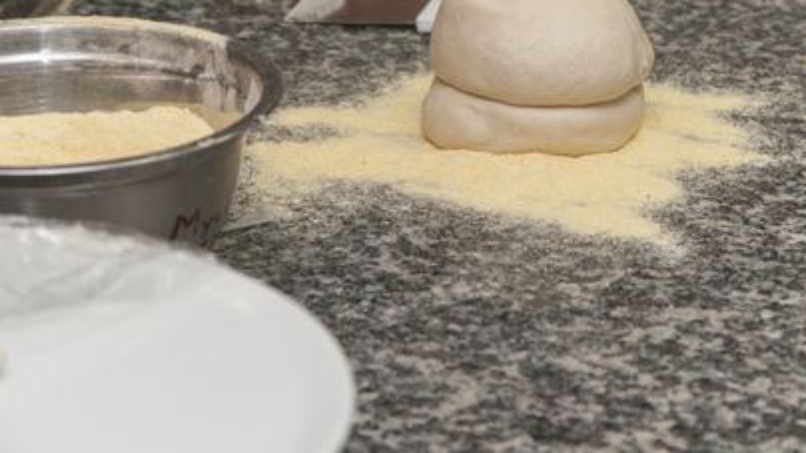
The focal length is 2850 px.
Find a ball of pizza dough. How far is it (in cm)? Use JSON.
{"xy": [539, 34], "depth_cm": 148.8}
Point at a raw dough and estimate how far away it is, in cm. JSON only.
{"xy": [529, 124], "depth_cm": 150.4}
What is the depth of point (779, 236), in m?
1.45
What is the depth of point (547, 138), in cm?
150.9
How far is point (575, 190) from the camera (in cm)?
148.6
